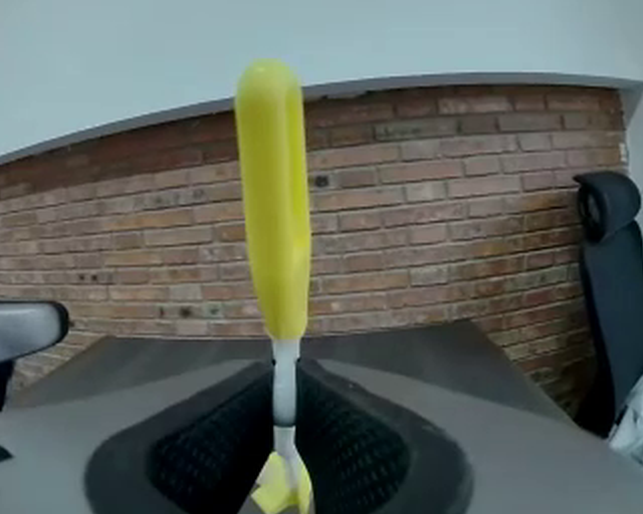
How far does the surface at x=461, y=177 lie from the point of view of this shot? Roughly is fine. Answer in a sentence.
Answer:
The camera is separated from the surface at x=461, y=177 by 80 cm.
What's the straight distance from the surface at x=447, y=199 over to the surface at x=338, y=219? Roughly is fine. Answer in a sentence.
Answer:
The Euclidean distance from the surface at x=447, y=199 to the surface at x=338, y=219 measures 31 cm.
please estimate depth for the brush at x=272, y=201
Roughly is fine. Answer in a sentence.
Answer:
In this image, the depth of the brush at x=272, y=201 is roughly 8 cm.
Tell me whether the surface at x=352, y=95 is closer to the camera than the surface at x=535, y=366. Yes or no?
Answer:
Yes
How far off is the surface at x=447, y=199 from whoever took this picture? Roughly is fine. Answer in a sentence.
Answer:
The distance from the camera to the surface at x=447, y=199 is 81 cm.
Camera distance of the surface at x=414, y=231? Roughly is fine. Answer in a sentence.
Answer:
The distance from the camera to the surface at x=414, y=231 is 83 cm.
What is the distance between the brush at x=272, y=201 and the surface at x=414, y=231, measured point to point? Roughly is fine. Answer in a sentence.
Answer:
The surface at x=414, y=231 lies at a distance from the brush at x=272, y=201 of about 79 cm.
